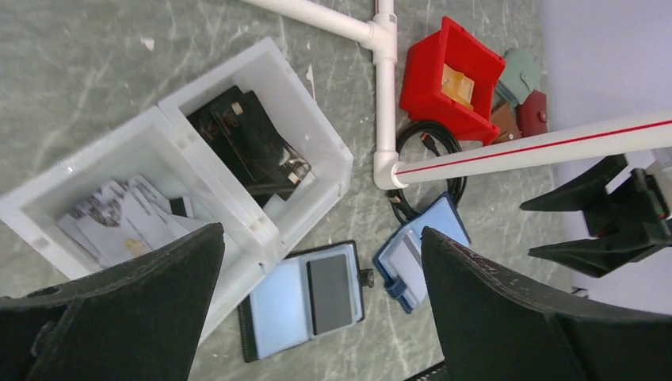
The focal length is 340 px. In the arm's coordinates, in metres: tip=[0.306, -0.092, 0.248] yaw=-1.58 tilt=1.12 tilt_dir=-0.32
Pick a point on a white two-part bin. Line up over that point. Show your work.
White two-part bin: at (194, 171)
Going straight down, the gripper lands at: (206, 237)
Error right in the picture: about -0.029 m
Error up in the picture: about 0.052 m
Picture right, in the arm's axes = (cos(yaw), sin(yaw)) = (cos(-1.58), sin(-1.58)) = (-0.009, -1.000)
Picture up, in the arm's axes = (-sin(yaw), cos(yaw)) = (1.000, -0.009)
Move = error right * picture right + error up * picture up = -0.029 * (-0.009, -1.000) + 0.052 * (1.000, -0.009) = (0.052, 0.029) m
Target = tip + move = (0.306, -0.092) + (0.052, 0.029) = (0.358, -0.063) m
Length of the move = sqrt(0.052^2 + 0.029^2) = 0.060 m
Already lined up (within 0.02 m)? 0.060 >= 0.02, so no
